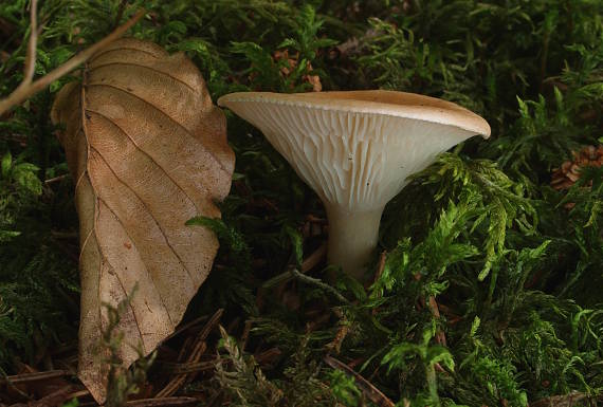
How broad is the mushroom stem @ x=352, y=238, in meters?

0.009 m

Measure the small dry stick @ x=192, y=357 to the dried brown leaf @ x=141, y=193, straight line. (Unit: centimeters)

3.2 cm

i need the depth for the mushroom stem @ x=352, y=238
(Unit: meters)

0.170 m

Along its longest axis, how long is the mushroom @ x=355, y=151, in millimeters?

48 mm

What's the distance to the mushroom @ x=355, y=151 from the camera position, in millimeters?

155 mm

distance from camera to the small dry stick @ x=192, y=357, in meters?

0.158 m

